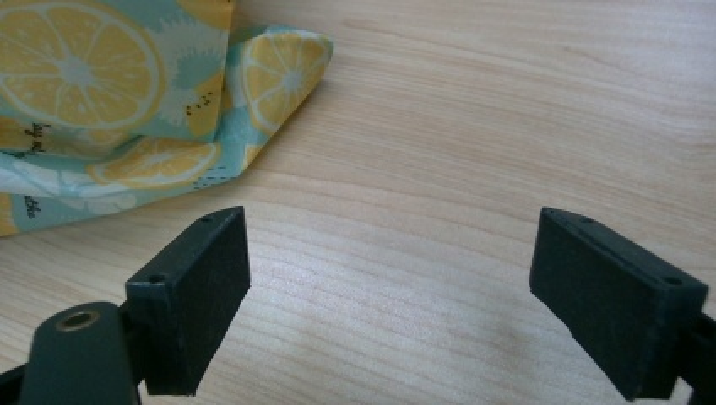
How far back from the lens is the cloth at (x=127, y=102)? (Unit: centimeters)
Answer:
14.0 centimeters
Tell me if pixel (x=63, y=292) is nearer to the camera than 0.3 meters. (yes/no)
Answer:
yes
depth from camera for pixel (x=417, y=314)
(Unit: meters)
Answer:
0.127 meters
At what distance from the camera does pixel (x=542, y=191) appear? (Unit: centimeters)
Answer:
14.4 centimeters
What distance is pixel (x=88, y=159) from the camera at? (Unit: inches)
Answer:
6.1 inches
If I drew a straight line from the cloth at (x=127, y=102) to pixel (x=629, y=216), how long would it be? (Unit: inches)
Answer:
7.6 inches
